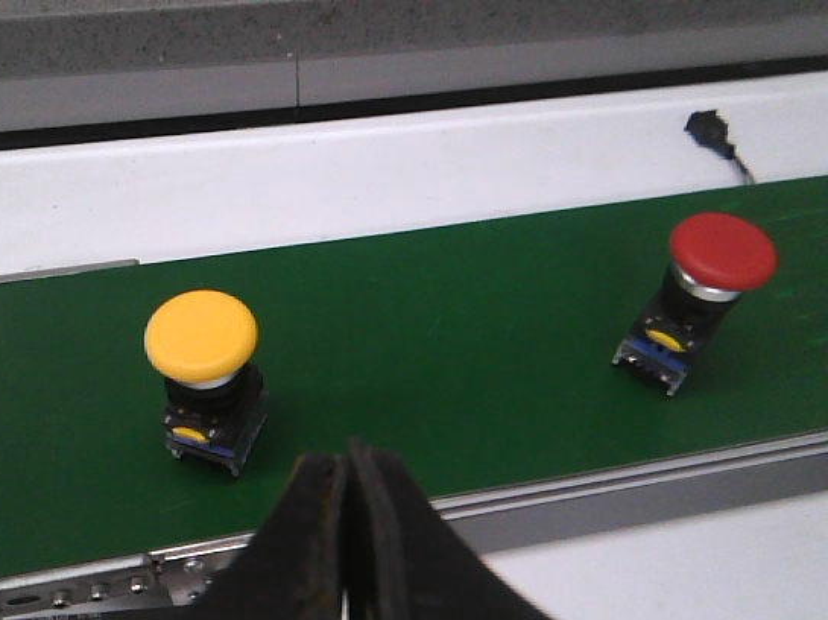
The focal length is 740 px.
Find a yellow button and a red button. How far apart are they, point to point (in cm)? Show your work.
Yellow button: at (201, 335), depth: about 25.7 cm
Red button: at (722, 249), depth: about 29.1 cm
Difference in the image plane: about 19.8 cm
Depth difference = 29.1 - 25.7 = 3.4 cm
Distance = sqrt(difference in the image plane^2 + depth difference^2) = sqrt(19.8^2 + 3.4^2) = 20.1 cm
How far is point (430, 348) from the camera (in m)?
0.343
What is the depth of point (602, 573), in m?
0.353
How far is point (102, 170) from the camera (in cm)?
50.8
